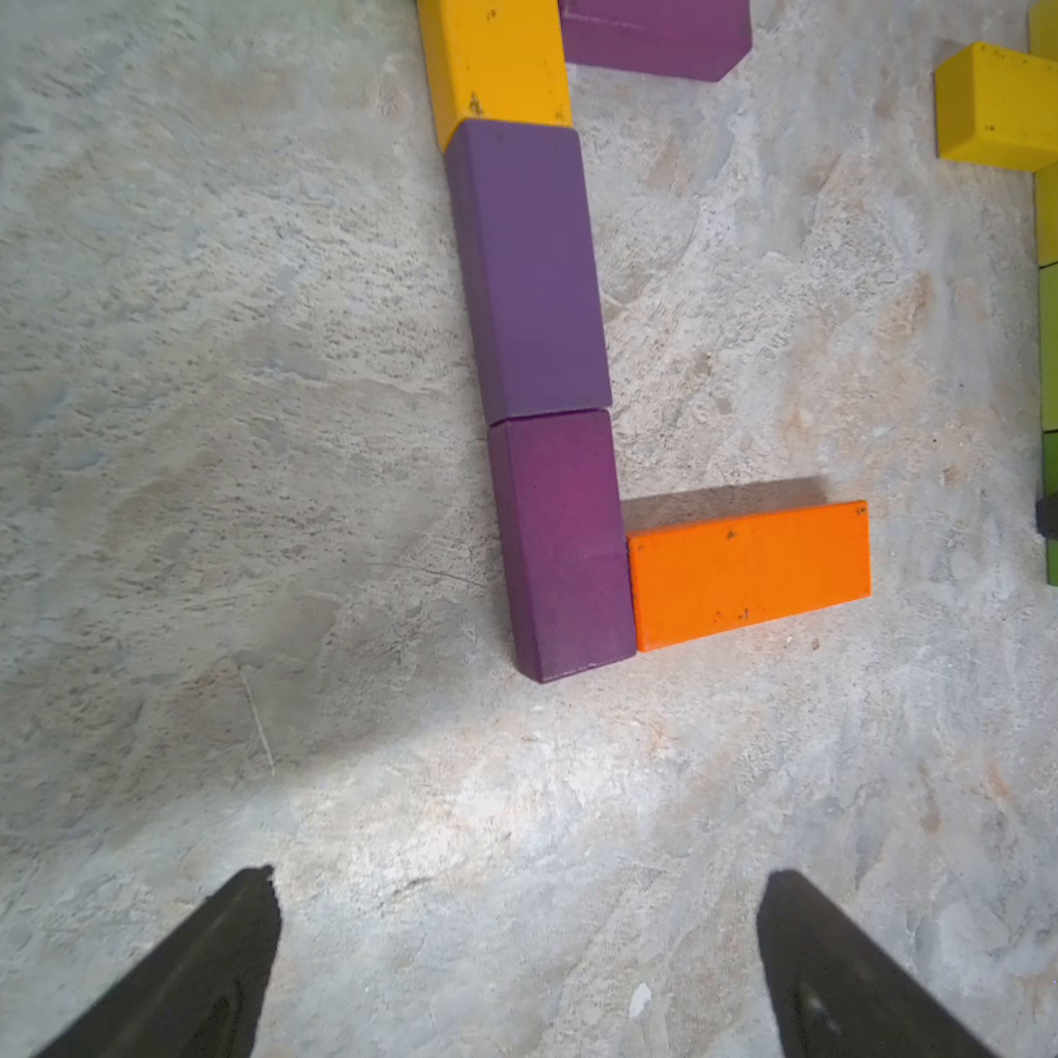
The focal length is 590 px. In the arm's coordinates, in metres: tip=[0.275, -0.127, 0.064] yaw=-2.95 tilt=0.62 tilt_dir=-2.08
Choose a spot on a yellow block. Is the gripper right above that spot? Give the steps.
Yellow block: pixel (490, 41)
Where the gripper would land: (435, 778)
Offset right in the picture ≈ 0.008 m
Offset up in the picture ≈ 0.152 m
Picture right, in the arm's axes = (cos(yaw), sin(yaw)) = (cos(-2.95), sin(-2.95)) = (-0.982, -0.190)
Picture up, in the arm's axes = (-sin(yaw), cos(yaw)) = (0.190, -0.982)
Move = offset right * picture right + offset up * picture up = 0.008 * (-0.982, -0.190) + 0.152 * (0.190, -0.982) = (0.021, -0.151) m
Goal = tip + move = (0.275, -0.127) + (0.021, -0.151) = (0.296, -0.278) m
Distance to move = sqrt(0.021^2 + (-0.151)^2) = 0.152 m
Lined up (within 0.02 m)? 0.152 >= 0.02, so no
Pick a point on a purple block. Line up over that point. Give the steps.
Purple block: pixel (549, 457)
Where the gripper would land: (435, 778)
Offset right in the picture ≈ 0.024 m
Offset up in the picture ≈ 0.071 m
Picture right, in the arm's axes = (cos(yaw), sin(yaw)) = (cos(-2.95), sin(-2.95)) = (-0.982, -0.190)
Picture up, in the arm's axes = (-sin(yaw), cos(yaw)) = (0.190, -0.982)
Move = offset right * picture right + offset up * picture up = 0.024 * (-0.982, -0.190) + 0.071 * (0.190, -0.982) = (-0.010, -0.074) m
Goal = tip + move = (0.275, -0.127) + (-0.010, -0.074) = (0.265, -0.201) m
Distance to move = sqrt((-0.010)^2 + (-0.074)^2) = 0.075 m
Lined up before moving (within 0.02 m)? 0.075 >= 0.02, so no
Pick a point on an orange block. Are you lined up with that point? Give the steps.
Orange block: pixel (719, 575)
Where the gripper would land: (435, 778)
Offset right in the picture ≈ 0.074 m
Offset up in the picture ≈ 0.044 m
Picture right, in the arm's axes = (cos(yaw), sin(yaw)) = (cos(-2.95), sin(-2.95)) = (-0.982, -0.190)
Picture up, in the arm's axes = (-sin(yaw), cos(yaw)) = (0.190, -0.982)
Move = offset right * picture right + offset up * picture up = 0.074 * (-0.982, -0.190) + 0.044 * (0.190, -0.982) = (-0.064, -0.057) m
Goal = tip + move = (0.275, -0.127) + (-0.064, -0.057) = (0.211, -0.184) m
Distance to move = sqrt((-0.064)^2 + (-0.057)^2) = 0.086 m
Lined up (within 0.02 m)? 0.086 >= 0.02, so no
